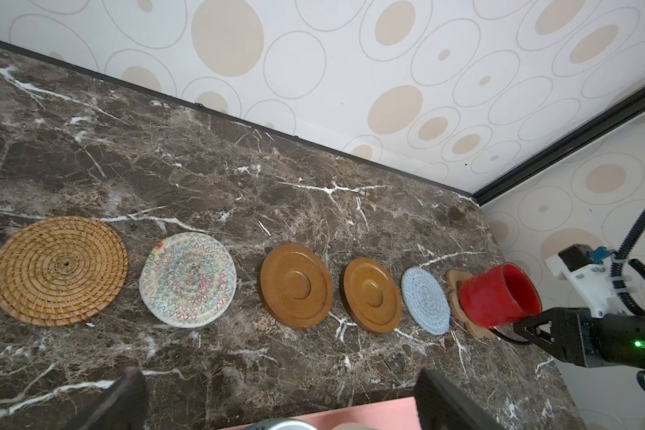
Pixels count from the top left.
the rattan coaster seen at [57, 276] left/right from fingers: 21.3 cm left
forward gap from the gripper tips along the approach axis to the rattan coaster seen at [57, 276]: 15.7 cm
